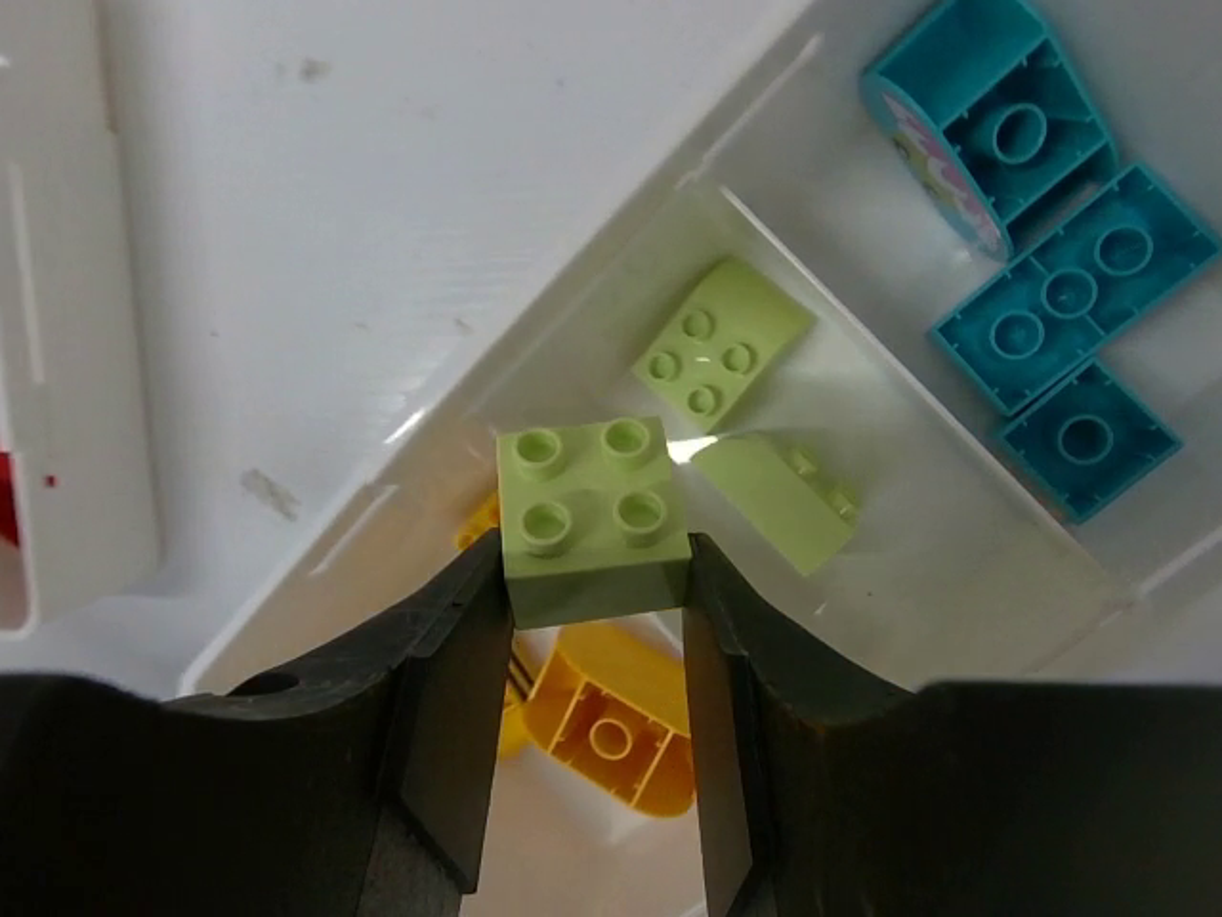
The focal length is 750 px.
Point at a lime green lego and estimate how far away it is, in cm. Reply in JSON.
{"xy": [736, 323], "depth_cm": 22.5}
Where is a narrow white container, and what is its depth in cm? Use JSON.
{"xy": [961, 581], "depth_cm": 22.7}
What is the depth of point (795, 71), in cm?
16.2
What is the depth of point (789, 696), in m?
0.07
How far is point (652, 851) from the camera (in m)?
0.25
